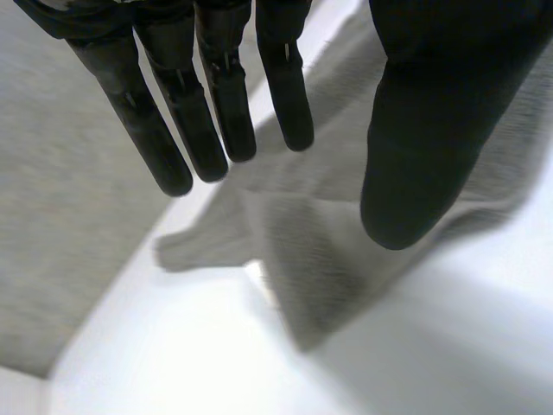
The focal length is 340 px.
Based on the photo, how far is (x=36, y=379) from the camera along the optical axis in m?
0.589

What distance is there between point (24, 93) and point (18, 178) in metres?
0.140

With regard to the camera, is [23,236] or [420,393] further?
[23,236]

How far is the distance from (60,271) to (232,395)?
0.488 metres

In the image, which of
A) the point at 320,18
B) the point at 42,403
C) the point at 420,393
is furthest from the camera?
the point at 320,18

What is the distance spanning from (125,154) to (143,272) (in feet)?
0.751

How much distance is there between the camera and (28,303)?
591 millimetres

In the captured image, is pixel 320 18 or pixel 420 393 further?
pixel 320 18

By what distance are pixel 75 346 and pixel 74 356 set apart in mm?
36

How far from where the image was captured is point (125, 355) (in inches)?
17.61

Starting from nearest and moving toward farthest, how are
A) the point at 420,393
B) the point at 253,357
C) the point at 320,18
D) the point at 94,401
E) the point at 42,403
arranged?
1. the point at 420,393
2. the point at 253,357
3. the point at 94,401
4. the point at 42,403
5. the point at 320,18

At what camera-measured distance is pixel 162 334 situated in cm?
41.1

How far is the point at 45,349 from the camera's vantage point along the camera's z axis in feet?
2.013

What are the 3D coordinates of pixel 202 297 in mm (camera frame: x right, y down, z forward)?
(-88, 103, 398)

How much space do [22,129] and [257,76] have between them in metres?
0.460

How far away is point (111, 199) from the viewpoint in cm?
64.0

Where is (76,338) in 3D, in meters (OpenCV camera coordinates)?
(-0.376, 0.240, 0.629)

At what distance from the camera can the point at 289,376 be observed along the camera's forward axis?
0.258 metres

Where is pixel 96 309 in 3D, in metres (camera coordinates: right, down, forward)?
(-0.345, 0.190, 0.641)

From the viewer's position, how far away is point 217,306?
369 mm

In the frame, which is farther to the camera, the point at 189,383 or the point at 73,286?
the point at 73,286

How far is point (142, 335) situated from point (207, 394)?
19.0cm

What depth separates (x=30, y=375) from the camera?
0.591m
